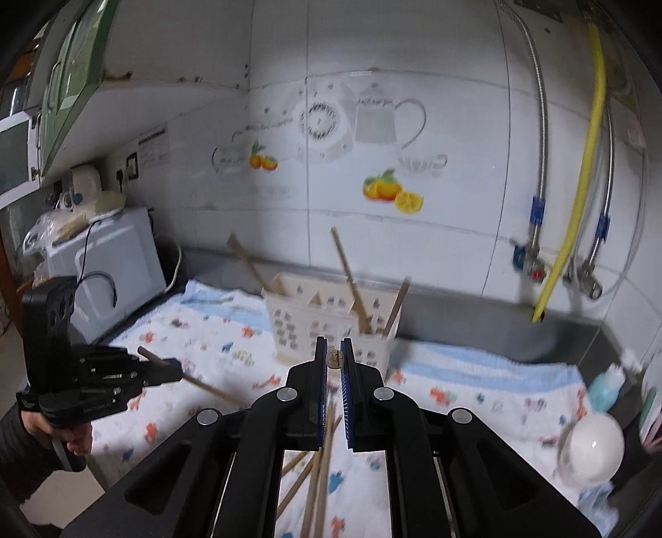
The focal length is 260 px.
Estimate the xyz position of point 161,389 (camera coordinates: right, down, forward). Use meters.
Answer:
(-0.294, 0.187, 0.341)

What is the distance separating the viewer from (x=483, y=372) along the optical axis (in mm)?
377

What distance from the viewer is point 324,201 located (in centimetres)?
43.0

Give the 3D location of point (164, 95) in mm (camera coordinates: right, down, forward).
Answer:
(-268, -301, 260)

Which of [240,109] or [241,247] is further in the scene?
[241,247]

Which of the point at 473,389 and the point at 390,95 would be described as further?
the point at 473,389

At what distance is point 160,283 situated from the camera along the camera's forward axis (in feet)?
1.958

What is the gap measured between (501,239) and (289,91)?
0.439 m

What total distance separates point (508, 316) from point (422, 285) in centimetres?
17.5

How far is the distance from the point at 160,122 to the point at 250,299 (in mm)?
531

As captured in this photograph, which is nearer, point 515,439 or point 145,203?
point 515,439

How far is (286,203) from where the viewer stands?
0.457 metres

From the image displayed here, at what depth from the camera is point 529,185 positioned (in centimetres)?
28.4

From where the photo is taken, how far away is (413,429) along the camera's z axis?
0.203ft

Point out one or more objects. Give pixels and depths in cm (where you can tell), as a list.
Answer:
- cream slotted utensil holder (327, 327): 33.6 cm
- white bowl (594, 449)
- blue bottle (606, 385)
- microwave (112, 265): 43.5 cm

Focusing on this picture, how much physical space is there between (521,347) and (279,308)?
1.481 feet

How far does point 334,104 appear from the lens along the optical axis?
0.341m

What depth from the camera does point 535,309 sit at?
0.350 metres
